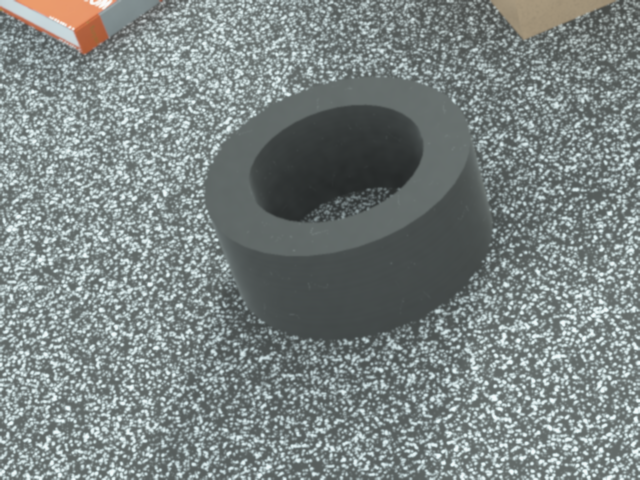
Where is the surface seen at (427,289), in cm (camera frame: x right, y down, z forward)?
(4.4, 2.0, 71.9)

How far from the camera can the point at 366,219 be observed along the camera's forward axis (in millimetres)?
706

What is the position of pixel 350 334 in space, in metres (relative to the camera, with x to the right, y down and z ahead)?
(0.013, 0.039, 0.725)

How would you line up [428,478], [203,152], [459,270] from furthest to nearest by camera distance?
1. [203,152]
2. [459,270]
3. [428,478]

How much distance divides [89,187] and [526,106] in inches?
8.44

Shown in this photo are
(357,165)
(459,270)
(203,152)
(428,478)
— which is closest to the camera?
(428,478)

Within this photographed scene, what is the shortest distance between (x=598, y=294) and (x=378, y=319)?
3.53 inches

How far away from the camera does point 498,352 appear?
2.294 ft

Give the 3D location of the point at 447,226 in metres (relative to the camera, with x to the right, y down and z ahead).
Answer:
(0.052, -0.005, 0.712)

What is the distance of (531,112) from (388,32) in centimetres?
11.0

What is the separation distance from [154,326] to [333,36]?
209 millimetres

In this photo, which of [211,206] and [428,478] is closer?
[428,478]

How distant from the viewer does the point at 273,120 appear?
772 millimetres

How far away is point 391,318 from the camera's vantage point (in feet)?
2.366

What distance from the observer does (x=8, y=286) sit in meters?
0.812

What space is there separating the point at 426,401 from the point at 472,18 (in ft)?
0.845

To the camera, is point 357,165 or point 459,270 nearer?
point 459,270

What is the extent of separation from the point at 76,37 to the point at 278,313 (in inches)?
10.75

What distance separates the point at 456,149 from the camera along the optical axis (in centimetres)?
72.4

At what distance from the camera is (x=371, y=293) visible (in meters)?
0.711

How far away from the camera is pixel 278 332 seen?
0.741 meters

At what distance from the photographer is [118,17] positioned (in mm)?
951

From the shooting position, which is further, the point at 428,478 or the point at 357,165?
the point at 357,165
